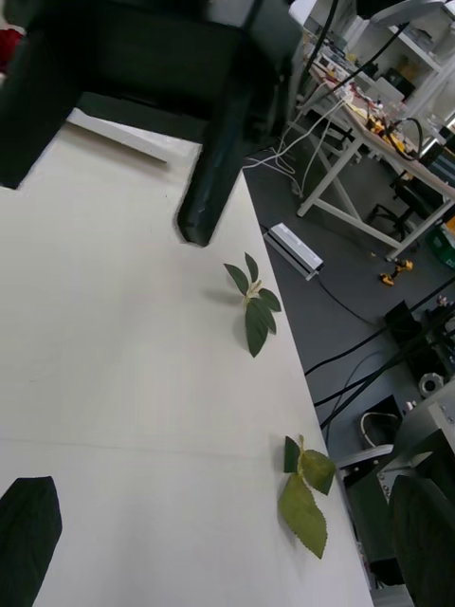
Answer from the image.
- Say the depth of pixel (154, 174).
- about 23.7 in
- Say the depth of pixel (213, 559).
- about 11.0 in
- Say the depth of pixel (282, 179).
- about 126.4 in
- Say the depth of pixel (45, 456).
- about 10.5 in
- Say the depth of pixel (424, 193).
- about 122.6 in
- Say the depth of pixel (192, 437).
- about 13.3 in
